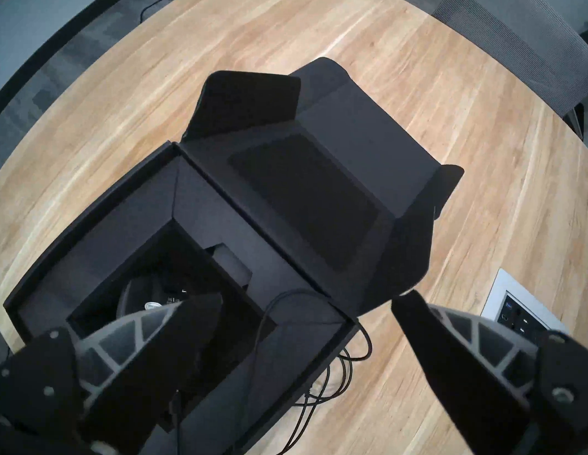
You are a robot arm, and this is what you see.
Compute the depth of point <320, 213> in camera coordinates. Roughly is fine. 274mm
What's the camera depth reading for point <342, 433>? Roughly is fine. 329mm
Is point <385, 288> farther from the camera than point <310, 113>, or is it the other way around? point <310, 113>
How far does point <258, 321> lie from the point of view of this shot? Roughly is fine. 218mm
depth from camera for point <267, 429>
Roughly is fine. 187mm
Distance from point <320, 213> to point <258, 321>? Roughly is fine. 122mm
